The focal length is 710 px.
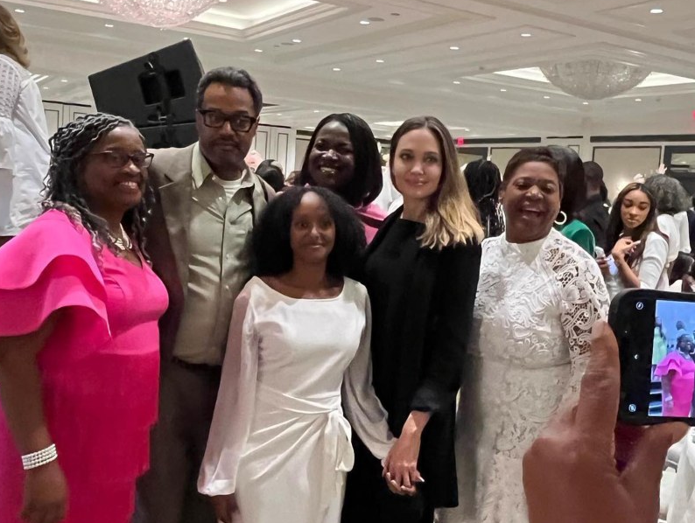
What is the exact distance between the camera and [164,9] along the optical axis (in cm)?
621

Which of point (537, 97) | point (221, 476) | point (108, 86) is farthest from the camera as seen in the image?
point (537, 97)

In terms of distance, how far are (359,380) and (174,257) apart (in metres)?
0.59

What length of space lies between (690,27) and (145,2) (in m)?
5.73

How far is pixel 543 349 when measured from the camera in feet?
5.92

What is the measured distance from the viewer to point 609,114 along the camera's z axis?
1546 centimetres

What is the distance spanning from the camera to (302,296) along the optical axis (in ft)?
5.95

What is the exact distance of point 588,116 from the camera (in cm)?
1618

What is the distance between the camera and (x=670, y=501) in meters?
3.14

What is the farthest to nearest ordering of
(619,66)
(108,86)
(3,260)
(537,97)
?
(537,97) → (619,66) → (108,86) → (3,260)

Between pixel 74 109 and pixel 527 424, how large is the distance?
17349 mm

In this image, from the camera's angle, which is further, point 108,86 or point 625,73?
point 625,73

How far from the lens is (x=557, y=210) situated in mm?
1903

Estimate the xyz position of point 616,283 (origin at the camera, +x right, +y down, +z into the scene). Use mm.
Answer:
(1246, 103, 3269)

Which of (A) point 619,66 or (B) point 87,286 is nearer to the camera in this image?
(B) point 87,286

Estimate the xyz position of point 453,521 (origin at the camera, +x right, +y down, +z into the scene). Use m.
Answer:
(0.30, 0.73, 1.99)

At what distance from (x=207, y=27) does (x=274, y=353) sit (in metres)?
8.64

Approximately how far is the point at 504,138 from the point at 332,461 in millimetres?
19845

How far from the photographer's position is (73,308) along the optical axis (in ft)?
4.64

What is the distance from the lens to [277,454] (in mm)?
1787

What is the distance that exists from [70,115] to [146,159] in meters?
17.1

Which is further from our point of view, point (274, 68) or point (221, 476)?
point (274, 68)

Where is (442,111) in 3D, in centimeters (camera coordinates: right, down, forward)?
(210, -332, 1558)
